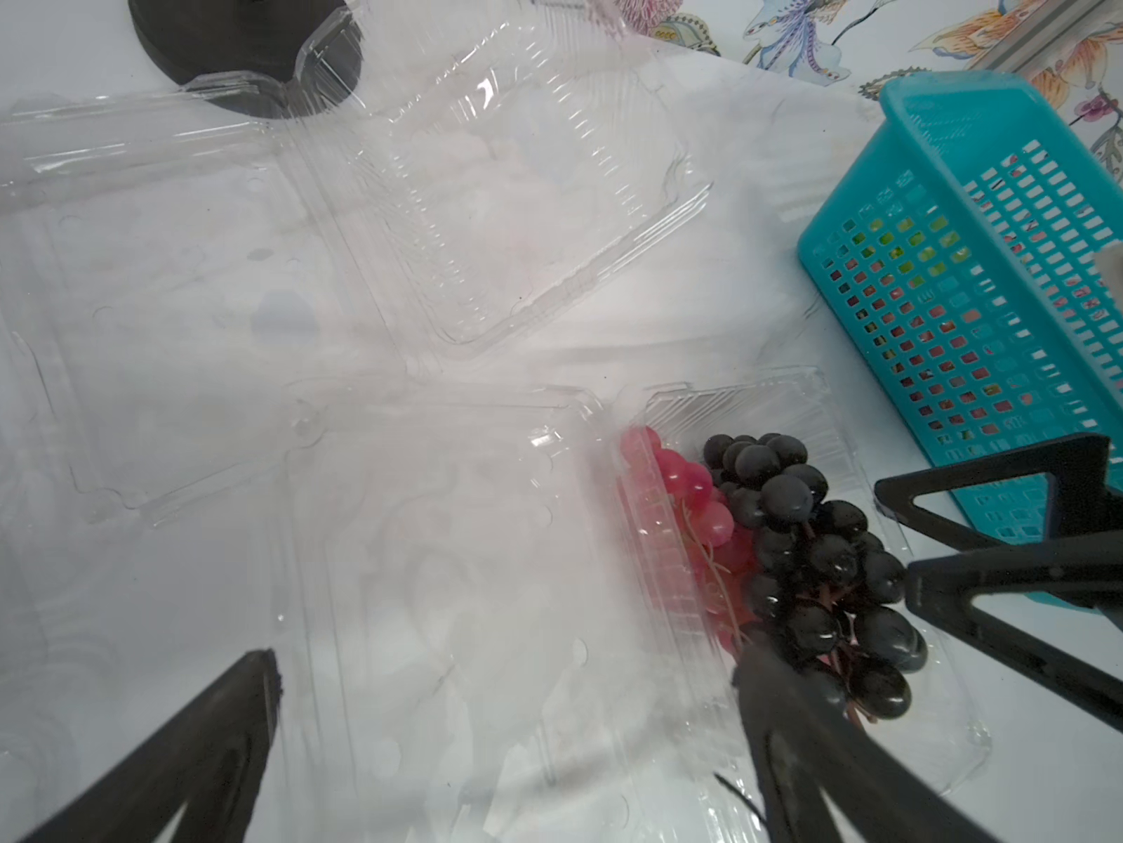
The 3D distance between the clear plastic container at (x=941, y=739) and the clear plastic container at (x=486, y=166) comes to 393 millimeters.
